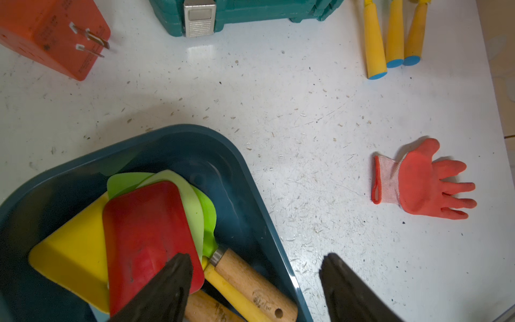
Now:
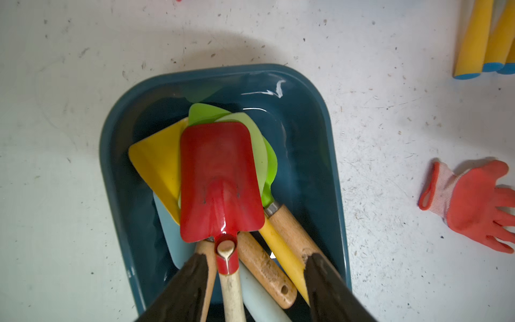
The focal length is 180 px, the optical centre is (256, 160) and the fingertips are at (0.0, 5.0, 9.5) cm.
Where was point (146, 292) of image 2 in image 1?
out of view
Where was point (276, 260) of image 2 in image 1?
[234, 309]
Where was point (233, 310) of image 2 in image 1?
out of view
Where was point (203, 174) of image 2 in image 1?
[130, 248]
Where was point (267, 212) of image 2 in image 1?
[211, 262]
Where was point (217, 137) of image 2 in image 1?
[141, 204]
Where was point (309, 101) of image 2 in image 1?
[223, 146]
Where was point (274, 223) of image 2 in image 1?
[220, 272]
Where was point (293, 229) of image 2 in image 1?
[239, 274]
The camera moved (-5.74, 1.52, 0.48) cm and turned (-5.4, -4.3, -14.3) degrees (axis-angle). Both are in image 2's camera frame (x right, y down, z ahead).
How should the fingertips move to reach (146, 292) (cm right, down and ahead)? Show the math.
In image 1: out of view, so can't triangulate
Depth by eye ≈ 13.1 cm
Right of the camera ≈ -8.0 cm
Down from the camera ≈ 9.1 cm
From the fingertips = (right, down, depth) - fingertips = (-8.0, 9.1, 13.1) - (0.0, 5.0, 9.5) = (-8.0, 4.1, 3.6) cm
If I closed now, would that point be between the fingertips? no
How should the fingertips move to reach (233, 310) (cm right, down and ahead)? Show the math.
In image 1: out of view, so can't triangulate
Depth by eye ≈ 14.5 cm
Right of the camera ≈ -1.9 cm
Down from the camera ≈ 11.4 cm
From the fingertips = (right, down, depth) - fingertips = (-1.9, 11.4, 14.5) - (0.0, 5.0, 9.5) = (-1.9, 6.4, 5.0) cm
If I closed now, would that point be between the fingertips? no
